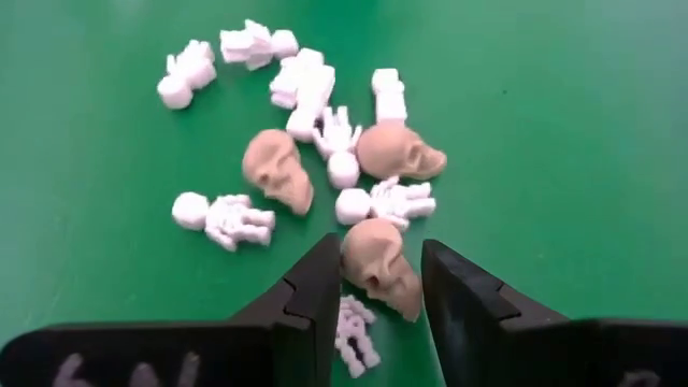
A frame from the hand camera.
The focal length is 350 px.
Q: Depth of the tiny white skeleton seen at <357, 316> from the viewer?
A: Around 4.3in.
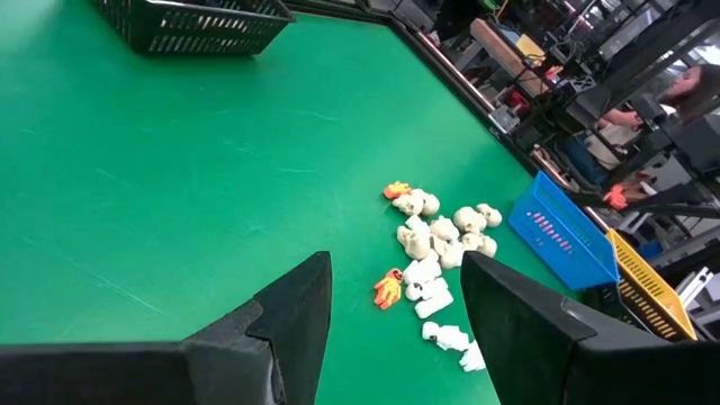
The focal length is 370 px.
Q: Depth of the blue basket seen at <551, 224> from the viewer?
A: Around 17.8in.
